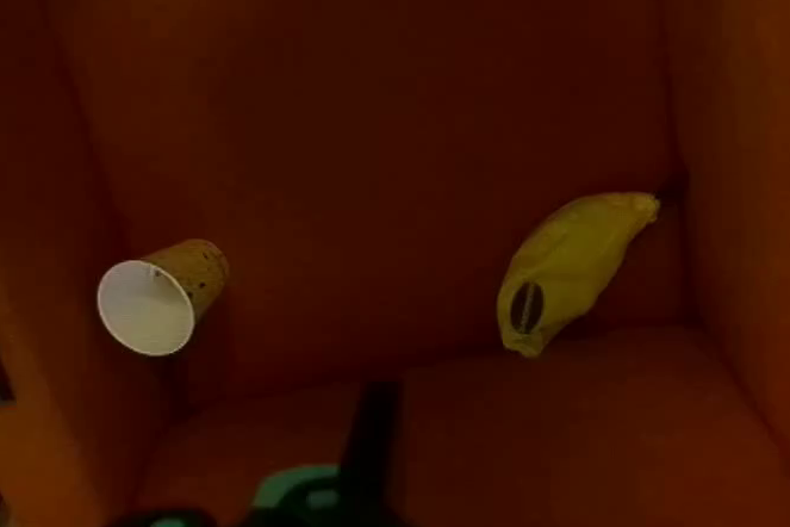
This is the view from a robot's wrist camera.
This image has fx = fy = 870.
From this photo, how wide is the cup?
My estimate is 11.3 centimeters.

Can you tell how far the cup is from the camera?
I'd say 77.7 centimeters.

